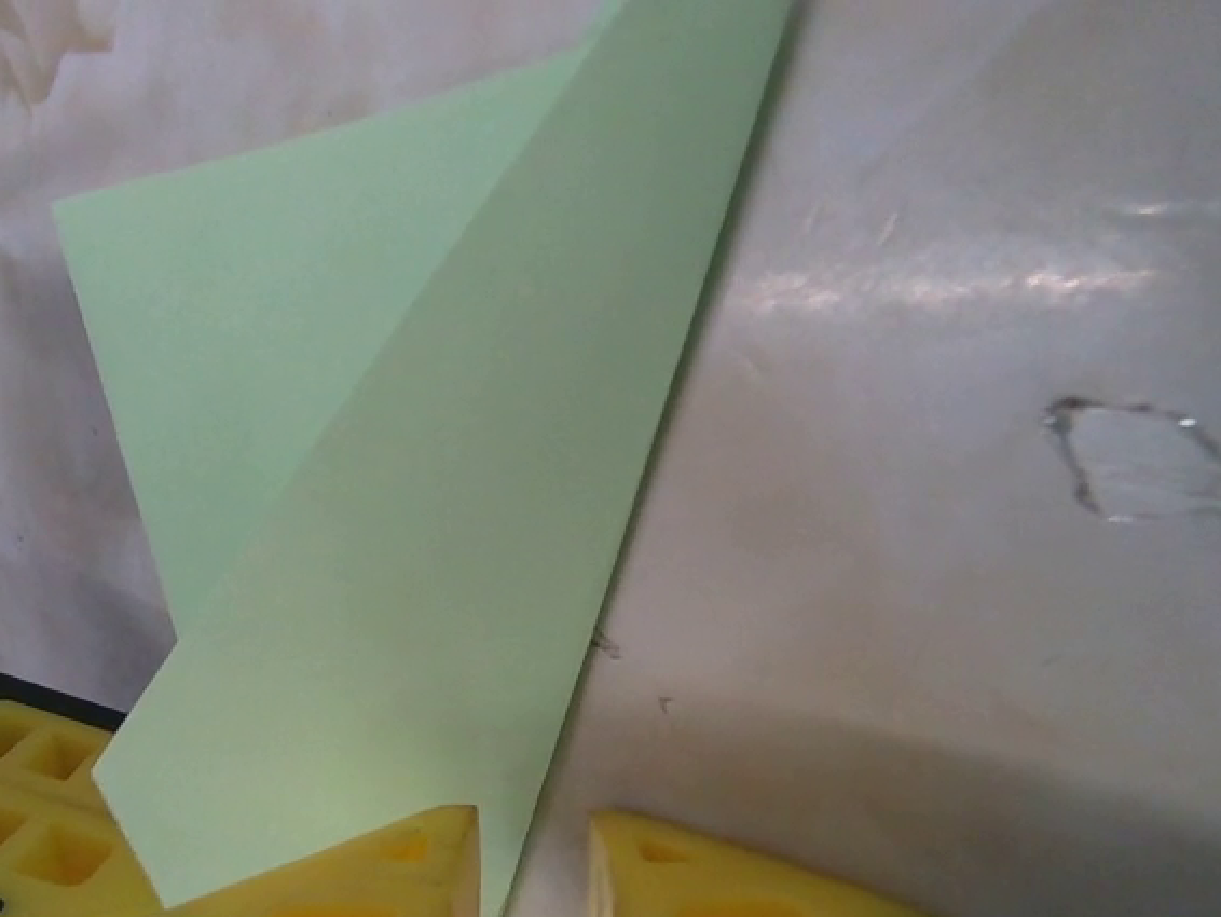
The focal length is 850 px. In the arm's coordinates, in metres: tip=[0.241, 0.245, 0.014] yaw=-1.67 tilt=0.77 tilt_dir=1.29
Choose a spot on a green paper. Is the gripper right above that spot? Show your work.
Green paper: pixel (374, 669)
Where the gripper would land: (564, 828)
Error right in the picture: about -0.021 m
Error up in the picture: about 0.017 m
Picture right, in the arm's axes = (cos(yaw), sin(yaw)) = (cos(-1.67), sin(-1.67)) = (-0.099, -0.995)
Picture up, in the arm's axes = (-sin(yaw), cos(yaw)) = (0.995, -0.099)
Move = error right * picture right + error up * picture up = -0.021 * (-0.099, -0.995) + 0.017 * (0.995, -0.099) = (0.019, 0.019) m
Target = tip + move = (0.241, 0.245) + (0.019, 0.019) = (0.260, 0.264) m
Distance to move = sqrt(0.019^2 + 0.019^2) = 0.027 m
Lined up (within 0.02 m)? 0.027 >= 0.02, so no
